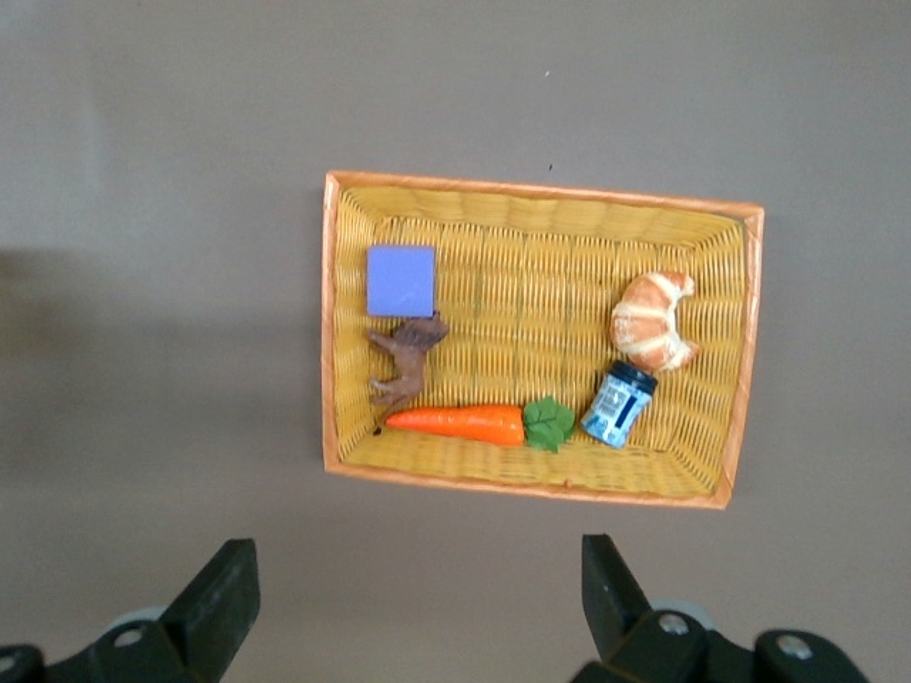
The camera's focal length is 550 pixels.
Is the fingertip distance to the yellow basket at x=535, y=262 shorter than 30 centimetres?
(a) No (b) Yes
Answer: a
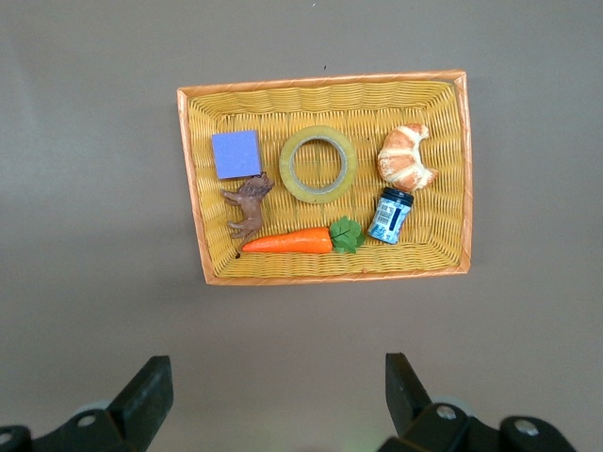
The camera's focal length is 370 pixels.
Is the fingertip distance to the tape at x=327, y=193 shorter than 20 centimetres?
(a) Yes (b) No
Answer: b
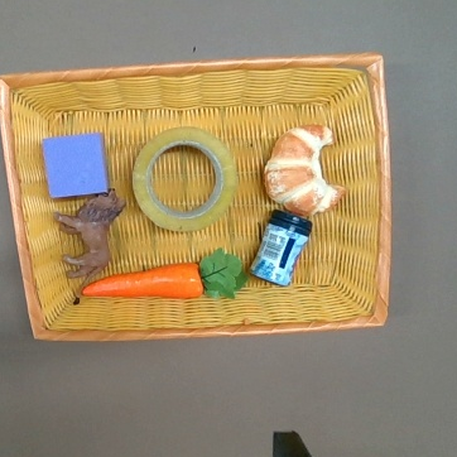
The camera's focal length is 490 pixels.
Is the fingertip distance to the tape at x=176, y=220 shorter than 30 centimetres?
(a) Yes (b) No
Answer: b
